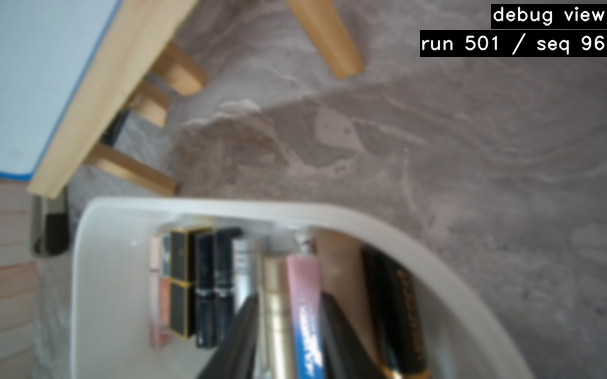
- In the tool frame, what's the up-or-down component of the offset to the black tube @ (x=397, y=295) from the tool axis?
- Up 10 mm.
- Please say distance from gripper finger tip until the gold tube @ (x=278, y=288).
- 26 mm.
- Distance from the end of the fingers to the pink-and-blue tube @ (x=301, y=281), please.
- 15 mm.
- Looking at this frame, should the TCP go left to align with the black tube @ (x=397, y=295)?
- No.
